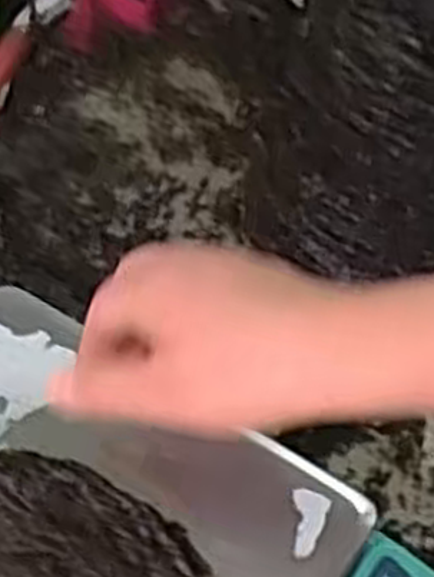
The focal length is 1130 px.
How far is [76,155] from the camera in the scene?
872mm

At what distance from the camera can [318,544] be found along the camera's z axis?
0.53 metres

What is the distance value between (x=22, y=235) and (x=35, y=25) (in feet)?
0.61

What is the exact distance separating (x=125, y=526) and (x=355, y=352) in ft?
0.51

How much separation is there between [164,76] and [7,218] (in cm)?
17.8

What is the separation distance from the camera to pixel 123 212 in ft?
2.78

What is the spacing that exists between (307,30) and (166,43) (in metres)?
0.23

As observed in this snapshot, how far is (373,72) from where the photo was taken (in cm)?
67.1

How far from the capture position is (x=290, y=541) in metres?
0.53

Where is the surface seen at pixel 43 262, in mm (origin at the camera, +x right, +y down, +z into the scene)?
(-124, -17, 818)

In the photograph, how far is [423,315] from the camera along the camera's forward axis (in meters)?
0.41

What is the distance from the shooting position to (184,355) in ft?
1.43

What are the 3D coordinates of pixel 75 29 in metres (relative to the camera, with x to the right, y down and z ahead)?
(-0.111, -0.201, 0.921)

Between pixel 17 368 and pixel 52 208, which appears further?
pixel 52 208

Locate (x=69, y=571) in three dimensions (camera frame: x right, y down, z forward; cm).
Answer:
(-6.4, 12.3, 48.4)

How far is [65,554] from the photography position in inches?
19.24

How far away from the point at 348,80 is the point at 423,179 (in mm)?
76

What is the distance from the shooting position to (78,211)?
2.783 feet

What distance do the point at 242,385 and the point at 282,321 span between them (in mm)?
28
